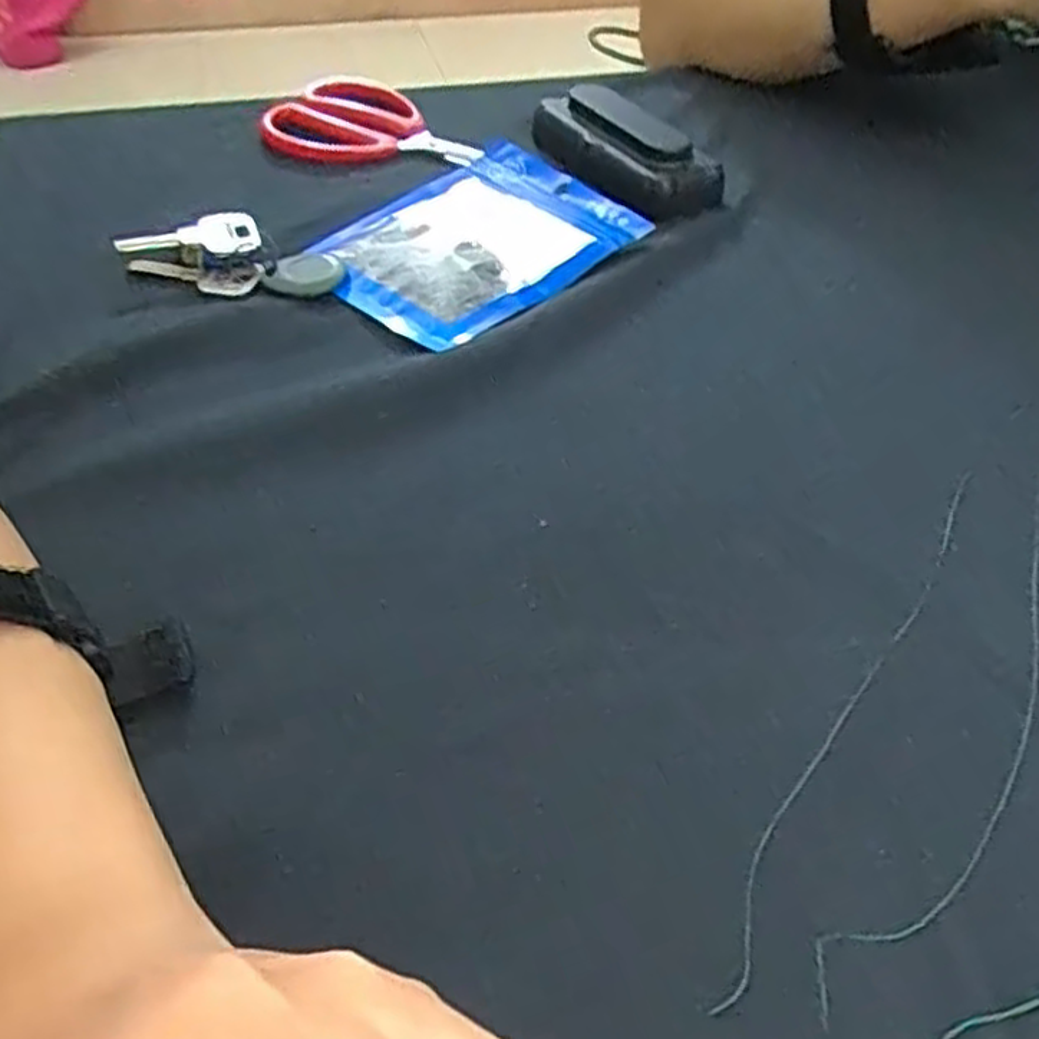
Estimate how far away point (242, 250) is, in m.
0.397
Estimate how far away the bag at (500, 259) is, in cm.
42.0
